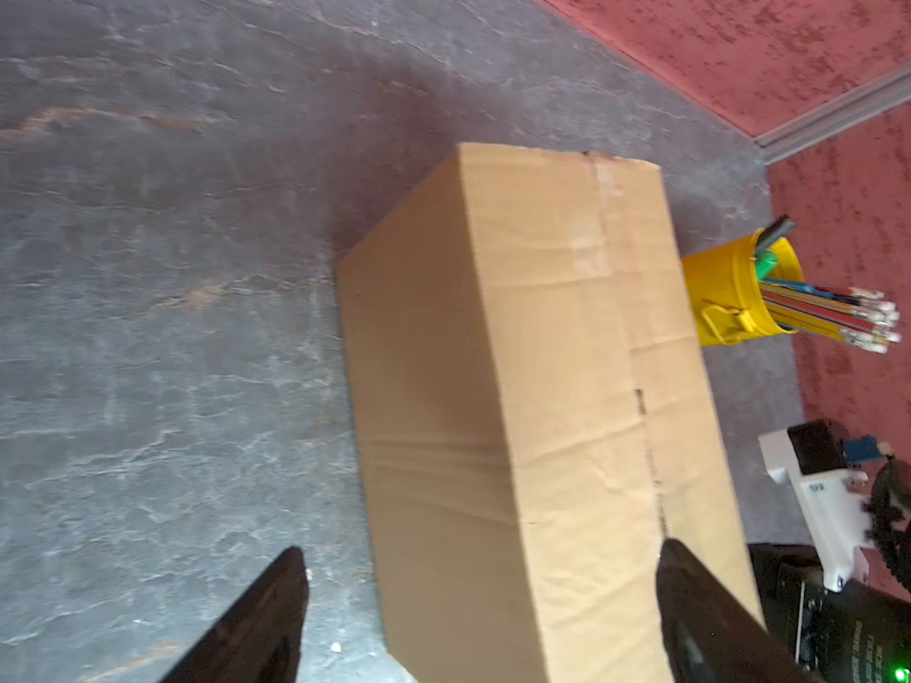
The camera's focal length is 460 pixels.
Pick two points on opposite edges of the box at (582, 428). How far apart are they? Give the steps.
Actual span ≈ 20.0 cm
Edge pixels: (360, 462), (713, 409)
Span in pixels = sqrt((713 - 360)^2 + (462 - 409)^2) = 357 px
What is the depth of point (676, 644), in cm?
8.5
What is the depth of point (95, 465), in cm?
22.7
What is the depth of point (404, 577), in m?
0.25
